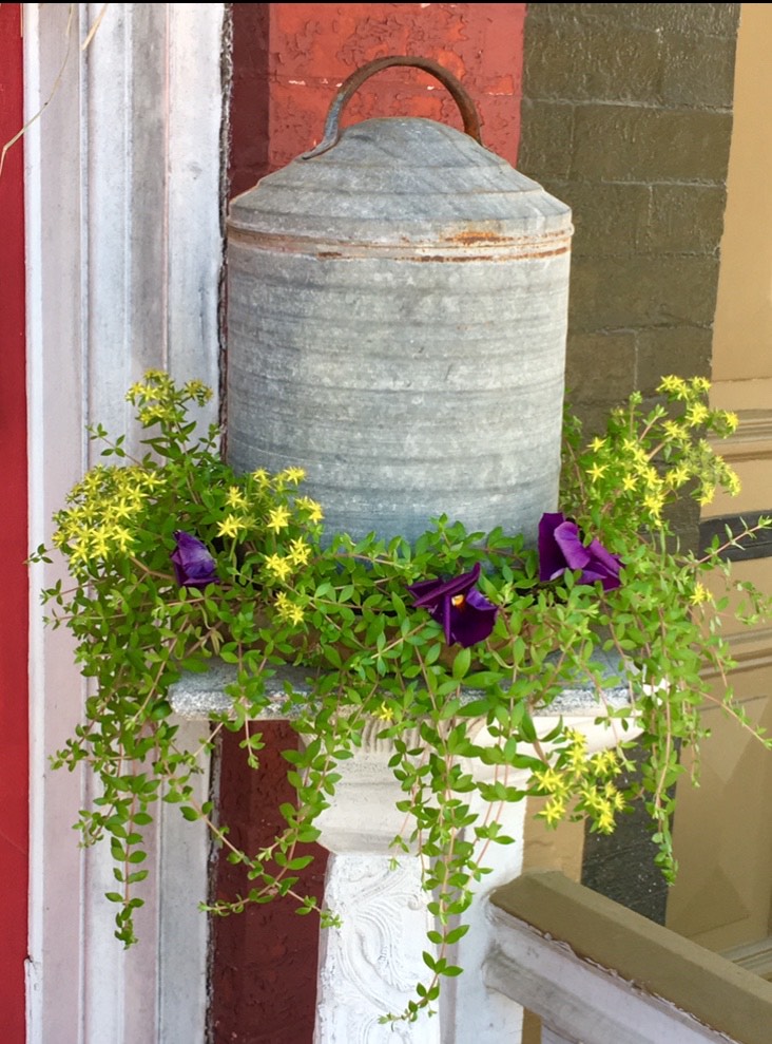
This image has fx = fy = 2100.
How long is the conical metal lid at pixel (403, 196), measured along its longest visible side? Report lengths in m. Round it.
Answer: Somewhere around 0.26 m.
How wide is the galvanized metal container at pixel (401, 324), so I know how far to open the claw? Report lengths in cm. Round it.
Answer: I'd say 27 cm.
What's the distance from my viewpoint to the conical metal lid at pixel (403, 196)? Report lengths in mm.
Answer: About 1618 mm from the camera.
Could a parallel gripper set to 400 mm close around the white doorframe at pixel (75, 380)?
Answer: yes
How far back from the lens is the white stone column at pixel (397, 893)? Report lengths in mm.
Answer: Somewhere near 1828 mm.
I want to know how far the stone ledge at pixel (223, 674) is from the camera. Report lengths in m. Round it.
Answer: About 1.65 m.
